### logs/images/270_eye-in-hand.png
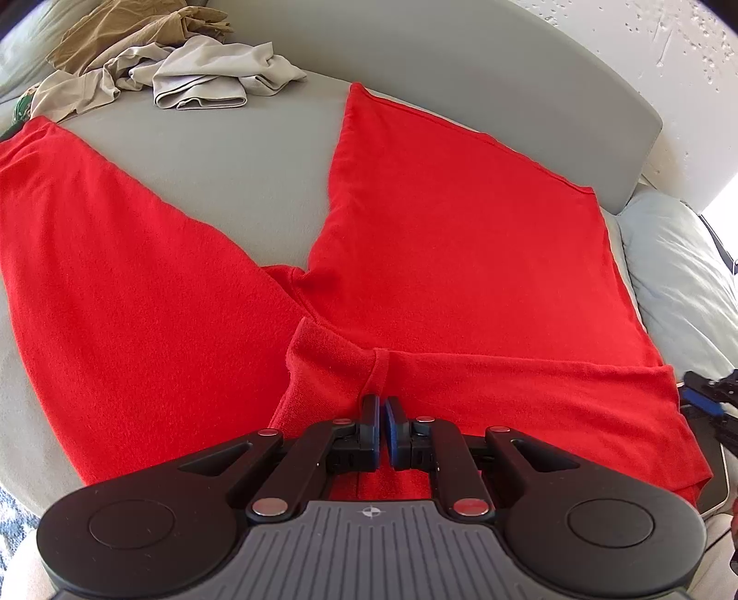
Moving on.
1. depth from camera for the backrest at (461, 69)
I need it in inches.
It's roughly 16.4 in from the lens.
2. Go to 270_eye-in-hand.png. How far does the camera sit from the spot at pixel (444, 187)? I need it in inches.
Close to 12.5 in.
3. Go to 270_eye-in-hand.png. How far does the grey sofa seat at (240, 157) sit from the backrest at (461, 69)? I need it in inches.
Roughly 15.7 in in a straight line.
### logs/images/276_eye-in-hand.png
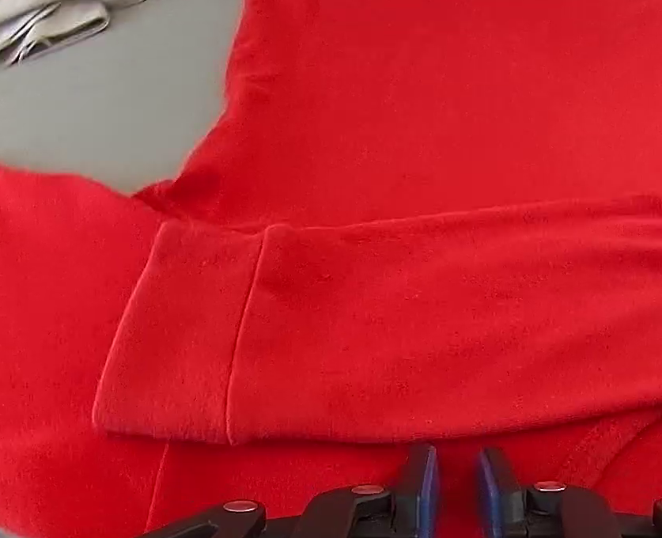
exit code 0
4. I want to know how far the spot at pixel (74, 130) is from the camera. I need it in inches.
Estimated at 12.6 in.
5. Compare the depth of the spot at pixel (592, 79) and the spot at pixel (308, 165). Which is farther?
Looks like the spot at pixel (592, 79).
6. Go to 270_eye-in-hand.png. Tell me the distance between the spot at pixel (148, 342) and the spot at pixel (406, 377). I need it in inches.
Looks like 5.0 in.
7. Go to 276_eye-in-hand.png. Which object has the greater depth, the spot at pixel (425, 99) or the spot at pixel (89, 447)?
That would be the spot at pixel (425, 99).
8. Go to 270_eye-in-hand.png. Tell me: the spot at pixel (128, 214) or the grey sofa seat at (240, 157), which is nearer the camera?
That would be the spot at pixel (128, 214).
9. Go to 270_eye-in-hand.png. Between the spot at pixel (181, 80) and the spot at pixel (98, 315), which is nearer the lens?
It looks like the spot at pixel (98, 315) is nearer.
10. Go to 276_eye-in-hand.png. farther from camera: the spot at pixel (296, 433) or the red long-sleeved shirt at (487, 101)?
I'd go with the red long-sleeved shirt at (487, 101).
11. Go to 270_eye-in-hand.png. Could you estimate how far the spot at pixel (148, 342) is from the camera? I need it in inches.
Around 5.3 in.
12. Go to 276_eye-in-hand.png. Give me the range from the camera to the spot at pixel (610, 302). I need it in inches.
7.4 in, roughly.
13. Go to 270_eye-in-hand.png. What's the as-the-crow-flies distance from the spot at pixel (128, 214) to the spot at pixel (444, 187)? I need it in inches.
11.0 in
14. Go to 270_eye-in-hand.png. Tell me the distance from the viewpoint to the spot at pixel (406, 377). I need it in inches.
Around 6.5 in.
